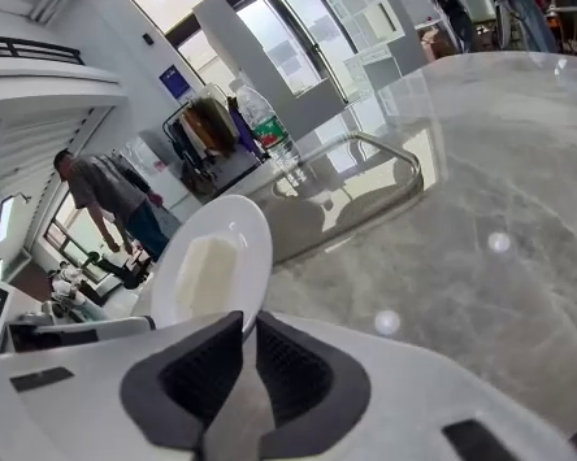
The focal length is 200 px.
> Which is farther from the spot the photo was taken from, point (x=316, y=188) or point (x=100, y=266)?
Farther: point (x=100, y=266)
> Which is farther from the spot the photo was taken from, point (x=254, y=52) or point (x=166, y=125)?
Farther: point (x=166, y=125)
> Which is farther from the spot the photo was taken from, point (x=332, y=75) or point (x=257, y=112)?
Farther: point (x=332, y=75)
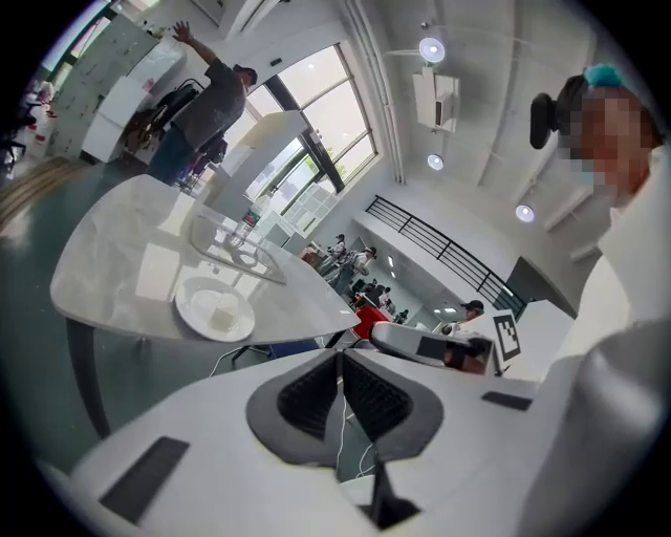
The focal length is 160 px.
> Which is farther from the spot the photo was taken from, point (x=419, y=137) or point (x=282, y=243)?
Farther: point (x=419, y=137)
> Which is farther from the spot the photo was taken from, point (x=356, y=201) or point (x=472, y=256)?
Farther: point (x=356, y=201)
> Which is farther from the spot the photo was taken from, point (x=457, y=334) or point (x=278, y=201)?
Farther: point (x=278, y=201)
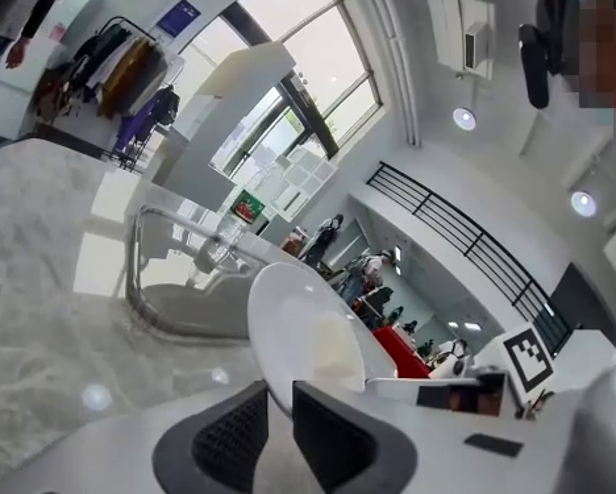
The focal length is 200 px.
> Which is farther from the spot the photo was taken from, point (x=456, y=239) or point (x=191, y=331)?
Farther: point (x=456, y=239)
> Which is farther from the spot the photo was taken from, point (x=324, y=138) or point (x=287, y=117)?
Farther: point (x=324, y=138)
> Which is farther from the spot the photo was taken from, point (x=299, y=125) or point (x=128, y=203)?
Farther: point (x=299, y=125)
